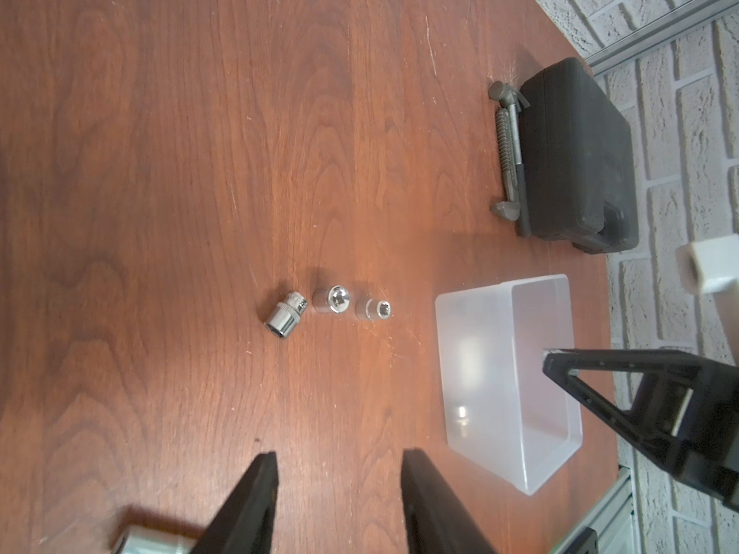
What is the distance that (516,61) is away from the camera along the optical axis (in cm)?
43.7

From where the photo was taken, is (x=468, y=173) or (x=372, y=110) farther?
(x=468, y=173)

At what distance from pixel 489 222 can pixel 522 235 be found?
0.222ft

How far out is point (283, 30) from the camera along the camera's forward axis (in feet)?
0.69

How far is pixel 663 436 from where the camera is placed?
0.20 m

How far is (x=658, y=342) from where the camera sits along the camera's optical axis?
0.60 meters

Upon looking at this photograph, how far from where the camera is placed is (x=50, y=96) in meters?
0.13

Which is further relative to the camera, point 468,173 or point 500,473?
point 468,173

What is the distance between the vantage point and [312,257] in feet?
0.69

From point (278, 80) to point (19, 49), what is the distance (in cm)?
12.5

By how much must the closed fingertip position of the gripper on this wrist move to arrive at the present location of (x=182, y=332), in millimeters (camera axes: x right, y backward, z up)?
(-91, -62, 25)

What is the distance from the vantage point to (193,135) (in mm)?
167

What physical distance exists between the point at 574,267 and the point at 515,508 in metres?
0.34

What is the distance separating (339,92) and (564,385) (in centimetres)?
26.2

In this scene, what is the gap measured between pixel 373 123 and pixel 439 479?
245 millimetres

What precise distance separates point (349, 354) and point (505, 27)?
44.8 cm

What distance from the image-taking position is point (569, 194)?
0.37 metres

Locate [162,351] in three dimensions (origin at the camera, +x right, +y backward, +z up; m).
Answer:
(-0.106, -0.149, -0.035)

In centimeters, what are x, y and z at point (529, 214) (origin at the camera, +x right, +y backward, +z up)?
(19.4, -40.2, 7.1)

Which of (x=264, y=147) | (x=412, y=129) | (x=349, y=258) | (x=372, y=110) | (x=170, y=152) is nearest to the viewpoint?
(x=170, y=152)

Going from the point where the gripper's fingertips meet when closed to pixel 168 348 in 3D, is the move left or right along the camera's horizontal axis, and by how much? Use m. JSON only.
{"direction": "left", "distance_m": 0.095}

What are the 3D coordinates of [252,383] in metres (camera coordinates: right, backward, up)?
(-0.069, -0.177, -0.059)

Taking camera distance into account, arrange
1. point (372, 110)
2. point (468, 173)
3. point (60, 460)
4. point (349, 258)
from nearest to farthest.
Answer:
point (60, 460) < point (349, 258) < point (372, 110) < point (468, 173)

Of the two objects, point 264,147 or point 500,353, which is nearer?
point 264,147

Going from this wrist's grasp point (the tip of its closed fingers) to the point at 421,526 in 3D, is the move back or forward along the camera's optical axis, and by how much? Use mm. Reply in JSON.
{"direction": "back", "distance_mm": 20}

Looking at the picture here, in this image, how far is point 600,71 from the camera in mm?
667

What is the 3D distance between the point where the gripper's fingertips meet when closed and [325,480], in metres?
0.14
